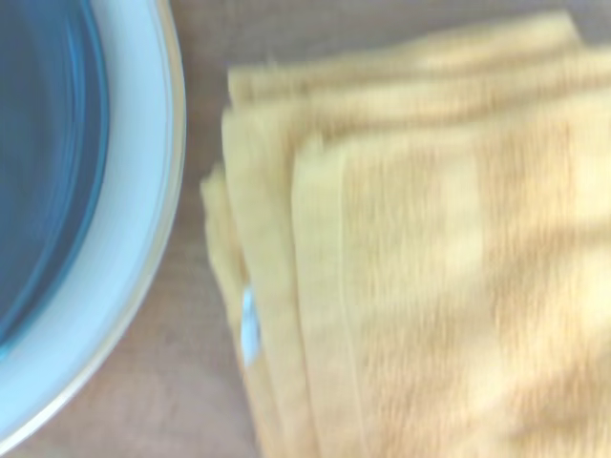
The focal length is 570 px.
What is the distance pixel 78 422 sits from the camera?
0.218m

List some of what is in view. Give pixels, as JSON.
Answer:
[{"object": "small white tag", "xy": [249, 327]}]
